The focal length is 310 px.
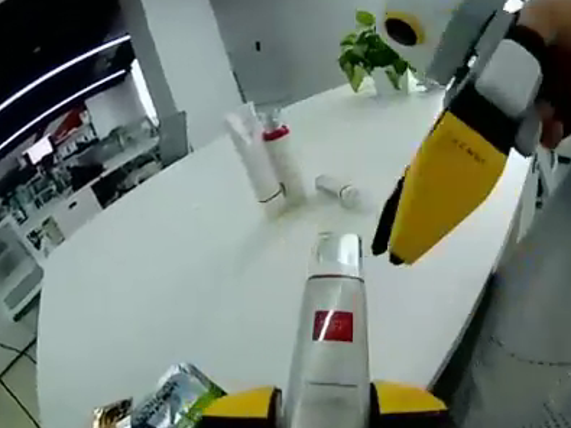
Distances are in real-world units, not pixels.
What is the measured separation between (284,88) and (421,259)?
352.0 cm

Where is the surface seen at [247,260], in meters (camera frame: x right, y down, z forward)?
(-0.053, 0.064, 0.416)

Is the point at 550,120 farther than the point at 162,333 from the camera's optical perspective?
No

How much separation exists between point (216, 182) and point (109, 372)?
0.536 metres

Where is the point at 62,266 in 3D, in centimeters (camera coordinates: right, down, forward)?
(-64.9, 12.8, 69.6)

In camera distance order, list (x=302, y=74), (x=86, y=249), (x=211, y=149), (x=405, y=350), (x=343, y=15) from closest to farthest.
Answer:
(x=405, y=350) < (x=86, y=249) < (x=211, y=149) < (x=343, y=15) < (x=302, y=74)

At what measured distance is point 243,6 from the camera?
10.291 ft

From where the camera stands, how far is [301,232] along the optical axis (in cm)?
43.7

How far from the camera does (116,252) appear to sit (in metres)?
0.617

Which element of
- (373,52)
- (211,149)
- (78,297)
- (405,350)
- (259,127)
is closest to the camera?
(405,350)

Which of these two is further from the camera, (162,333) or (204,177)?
(204,177)

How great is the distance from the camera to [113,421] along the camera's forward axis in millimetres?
237

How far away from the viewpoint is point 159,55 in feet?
8.228

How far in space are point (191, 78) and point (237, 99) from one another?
587 mm

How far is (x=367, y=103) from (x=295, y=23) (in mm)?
2424

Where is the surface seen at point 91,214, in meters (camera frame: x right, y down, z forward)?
(-1.551, -0.036, 2.075)

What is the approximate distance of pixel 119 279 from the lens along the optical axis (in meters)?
0.503

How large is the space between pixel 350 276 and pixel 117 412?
12.58 inches

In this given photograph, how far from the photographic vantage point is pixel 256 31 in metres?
3.230

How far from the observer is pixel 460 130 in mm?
99

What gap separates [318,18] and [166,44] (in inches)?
59.76

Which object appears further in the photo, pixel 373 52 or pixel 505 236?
pixel 373 52

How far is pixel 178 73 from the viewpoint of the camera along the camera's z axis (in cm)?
268.1
